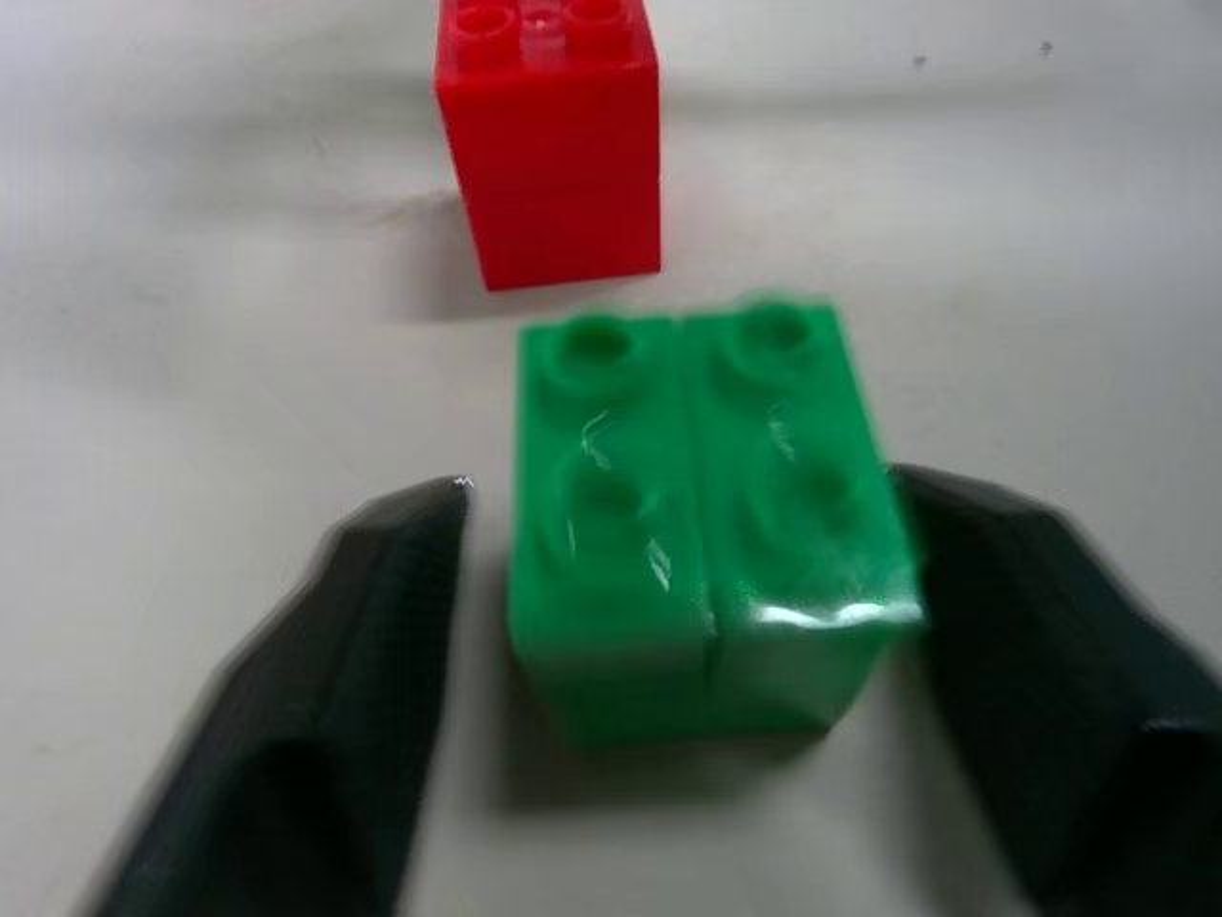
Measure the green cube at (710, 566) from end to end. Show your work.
True size ≈ 4.6 cm
Edges: (698, 314), (719, 731)
Apparent size = √((719 − 698)² + (731 − 314)²) = 418 px
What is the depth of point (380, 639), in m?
0.070
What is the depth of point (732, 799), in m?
0.083
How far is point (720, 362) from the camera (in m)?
0.080
